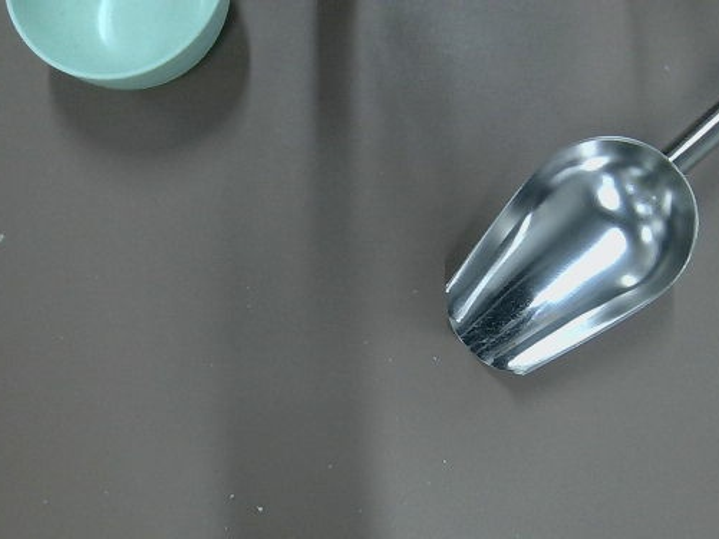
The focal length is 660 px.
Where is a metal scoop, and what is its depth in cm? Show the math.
Pixel: (591, 240)
Edge pixels: (589, 139), (693, 244)
Apparent size = √((693 - 589)² + (244 - 139)²) = 148 px
Real size ≈ 8.0 cm
Depth = focal length · real size / apparent size = 660 · 8.0 / 148 = 35.7 cm
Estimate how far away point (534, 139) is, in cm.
40.9
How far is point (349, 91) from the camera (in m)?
0.42
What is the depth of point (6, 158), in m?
0.44
